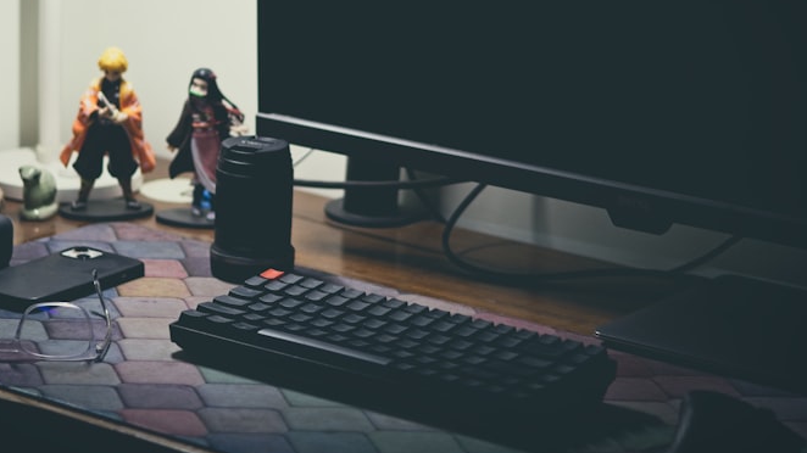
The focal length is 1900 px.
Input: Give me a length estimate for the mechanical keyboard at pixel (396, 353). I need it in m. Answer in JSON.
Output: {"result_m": 0.29}
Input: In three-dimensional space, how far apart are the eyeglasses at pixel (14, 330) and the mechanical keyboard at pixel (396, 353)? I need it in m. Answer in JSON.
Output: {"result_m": 0.28}
